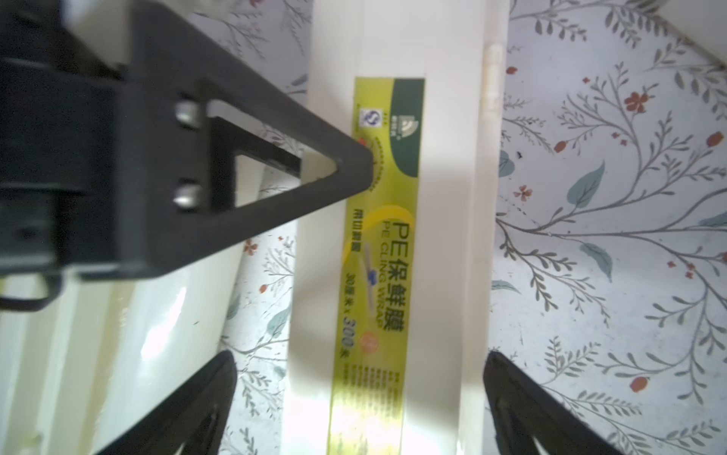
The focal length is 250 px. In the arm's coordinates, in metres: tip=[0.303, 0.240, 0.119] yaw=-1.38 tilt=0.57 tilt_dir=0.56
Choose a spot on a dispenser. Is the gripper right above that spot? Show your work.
Dispenser: pixel (448, 236)
Spot straight below the gripper: (367, 356)
Error right in the picture ≈ 0.032 m
Error up in the picture ≈ 0.047 m
Picture right, in the arm's axes = (cos(yaw), sin(yaw)) = (cos(-1.38), sin(-1.38)) = (0.190, -0.982)
Picture up, in the arm's axes = (-sin(yaw), cos(yaw)) = (0.982, 0.190)
Move = error right * picture right + error up * picture up = 0.032 * (0.190, -0.982) + 0.047 * (0.982, 0.190) = (0.052, -0.022) m
Goal = tip + move = (0.303, 0.240) + (0.052, -0.022) = (0.355, 0.218) m
Length of the move = sqrt(0.052^2 + (-0.022)^2) = 0.056 m
Lined up (within 0.02 m)? 0.056 >= 0.02, so no
